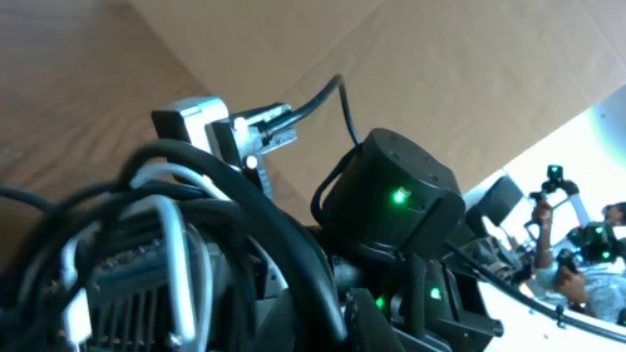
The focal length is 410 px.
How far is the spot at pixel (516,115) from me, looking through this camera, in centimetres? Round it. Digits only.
78
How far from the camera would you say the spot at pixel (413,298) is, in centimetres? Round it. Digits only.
23
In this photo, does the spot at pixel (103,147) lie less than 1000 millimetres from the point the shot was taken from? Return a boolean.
True
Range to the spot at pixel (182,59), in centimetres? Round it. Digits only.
88
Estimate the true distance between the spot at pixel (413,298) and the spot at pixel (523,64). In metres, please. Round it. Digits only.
0.68
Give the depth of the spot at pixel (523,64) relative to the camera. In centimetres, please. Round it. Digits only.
74
